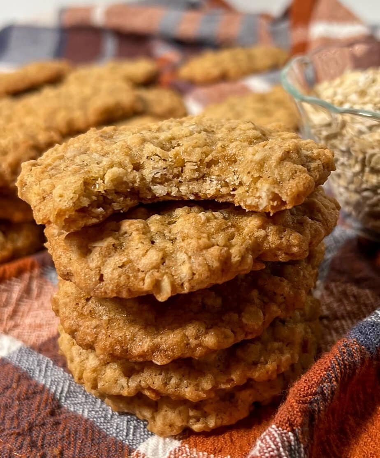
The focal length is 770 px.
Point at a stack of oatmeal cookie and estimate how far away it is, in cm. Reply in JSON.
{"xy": [185, 263], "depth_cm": 17.8}
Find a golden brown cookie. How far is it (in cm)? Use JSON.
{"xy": [171, 169], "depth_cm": 18.9}
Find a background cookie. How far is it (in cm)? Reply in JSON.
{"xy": [231, 63], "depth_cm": 44.3}
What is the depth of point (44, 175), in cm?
19.0
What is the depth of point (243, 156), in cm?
18.8
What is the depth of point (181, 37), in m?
0.51
